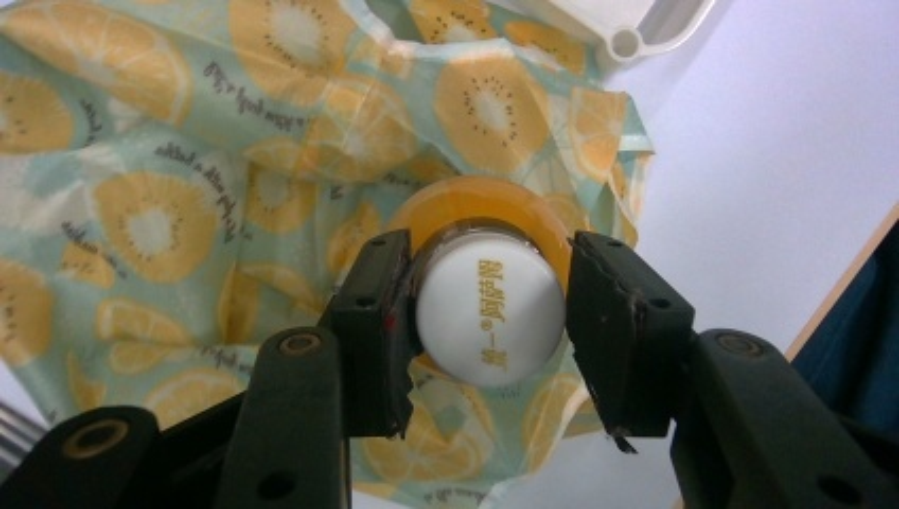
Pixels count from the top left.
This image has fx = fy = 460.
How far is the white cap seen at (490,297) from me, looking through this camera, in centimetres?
Around 9.2 centimetres.
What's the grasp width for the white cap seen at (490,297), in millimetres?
Around 29 millimetres.
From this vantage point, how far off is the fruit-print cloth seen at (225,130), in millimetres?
Around 166 millimetres.
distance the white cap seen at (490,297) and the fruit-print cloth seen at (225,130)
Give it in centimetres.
Around 12.8 centimetres.
